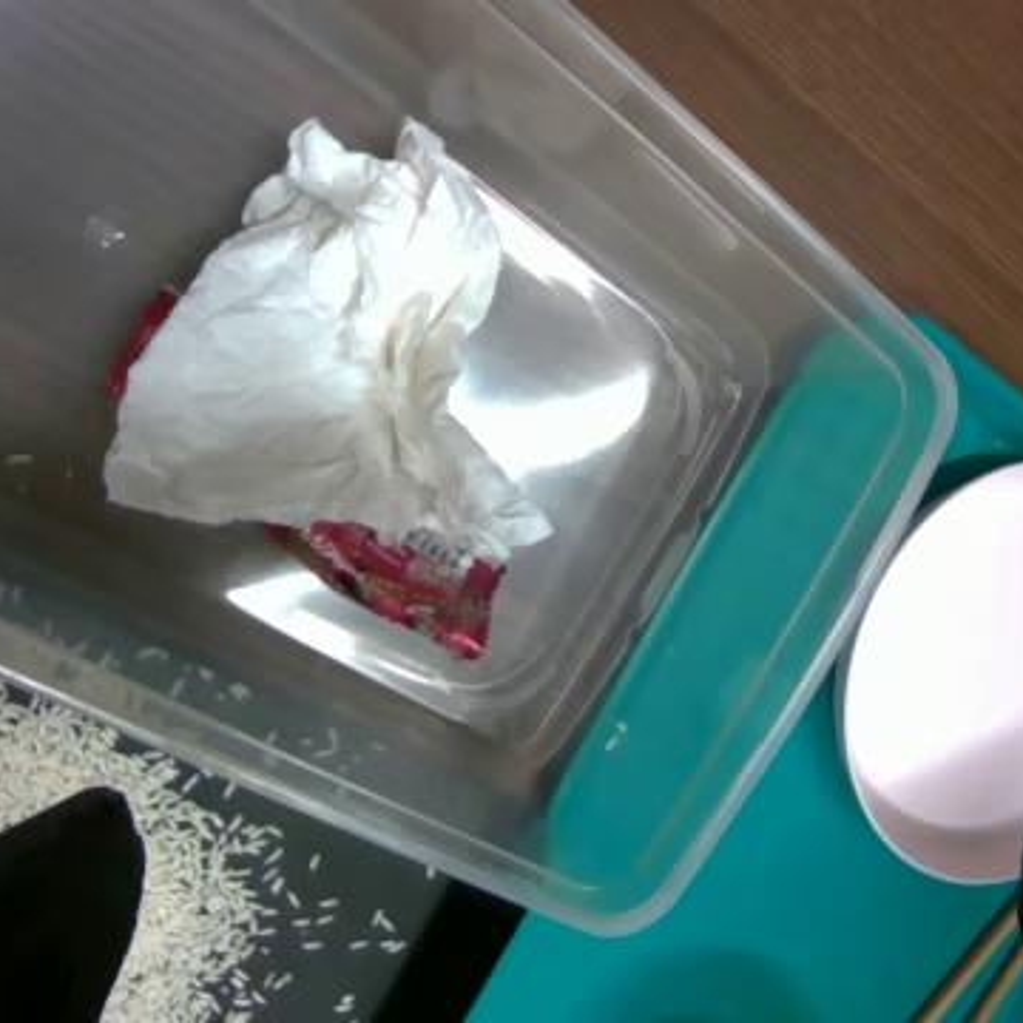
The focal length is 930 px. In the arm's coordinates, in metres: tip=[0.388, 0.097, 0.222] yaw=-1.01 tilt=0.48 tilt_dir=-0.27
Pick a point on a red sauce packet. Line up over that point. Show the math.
Red sauce packet: at (427, 586)
Spot straight below the gripper: (350, 543)
Gap right in the image ≈ 0.022 m
Gap up in the image ≈ -0.015 m
Image right, in the arm's axes = (cos(yaw), sin(yaw)) = (cos(-1.01), sin(-1.01)) = (0.532, -0.847)
Image up, in the arm's axes = (-sin(yaw), cos(yaw)) = (0.847, 0.532)
Move = gap right × image right + gap up × image up = 0.022 × (0.532, -0.847) + (-0.015) × (0.847, 0.532) = (-0.001, -0.027) m
Target = tip + move = (0.388, 0.097) + (-0.001, -0.027) = (0.387, 0.070) m
Length of the move = √((-0.001)² + (-0.027)²) = 0.027 m
Lined up before the move (within 0.02 m)? 0.027 ≥ 0.02, so no
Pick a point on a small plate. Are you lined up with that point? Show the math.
Small plate: at (1015, 655)
Spot straight below the gripper: (350, 543)
Gap right in the image ≈ 0.290 m
Gap up in the image ≈ -0.071 m
Image right, in the arm's axes = (cos(yaw), sin(yaw)) = (cos(-1.01), sin(-1.01)) = (0.532, -0.847)
Image up, in the arm's axes = (-sin(yaw), cos(yaw)) = (0.847, 0.532)
Move = gap right × image right + gap up × image up = 0.290 × (0.532, -0.847) + (-0.071) × (0.847, 0.532) = (0.094, -0.283) m
Target = tip + move = (0.388, 0.097) + (0.094, -0.283) = (0.482, -0.186) m
Length of the move = √(0.094² + (-0.283)²) = 0.298 m
Lined up (within 0.02 m)? 0.298 ≥ 0.02, so no
